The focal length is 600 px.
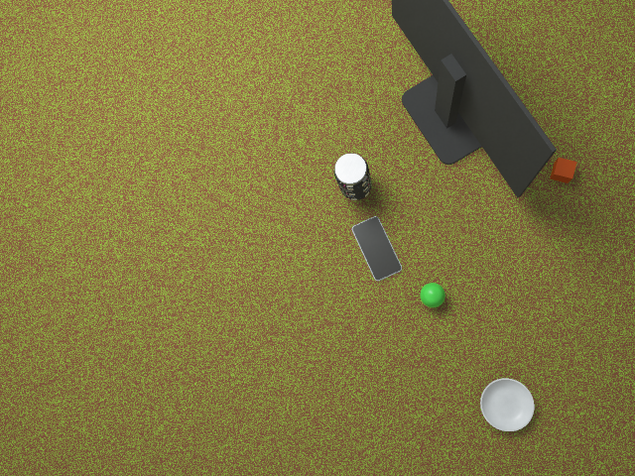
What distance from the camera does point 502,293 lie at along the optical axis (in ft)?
4.580

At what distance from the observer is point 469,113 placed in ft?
4.371

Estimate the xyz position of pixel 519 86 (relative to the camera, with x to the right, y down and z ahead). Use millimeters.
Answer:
(490, -368, 1474)

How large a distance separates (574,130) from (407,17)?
479 millimetres

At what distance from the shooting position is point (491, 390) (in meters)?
1.354

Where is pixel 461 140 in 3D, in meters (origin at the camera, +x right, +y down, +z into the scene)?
(0.348, -0.236, 1.461)

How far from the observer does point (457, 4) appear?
5.030ft

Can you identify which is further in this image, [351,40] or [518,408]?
[351,40]

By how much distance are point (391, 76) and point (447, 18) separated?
395 millimetres

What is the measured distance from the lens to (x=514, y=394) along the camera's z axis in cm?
135.1

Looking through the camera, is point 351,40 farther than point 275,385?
Yes

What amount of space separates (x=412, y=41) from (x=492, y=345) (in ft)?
2.409

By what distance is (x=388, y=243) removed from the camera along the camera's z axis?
1.445 metres

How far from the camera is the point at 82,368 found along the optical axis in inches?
59.43

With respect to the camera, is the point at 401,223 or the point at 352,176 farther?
the point at 401,223

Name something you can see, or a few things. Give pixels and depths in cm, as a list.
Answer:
- phone [376, 248]: 144.7 cm
- monitor [467, 96]: 128.1 cm
- jar [353, 176]: 134.1 cm
- bowl [507, 405]: 134.9 cm

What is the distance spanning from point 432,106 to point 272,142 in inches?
16.08

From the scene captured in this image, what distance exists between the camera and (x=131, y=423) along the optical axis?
57.76 inches
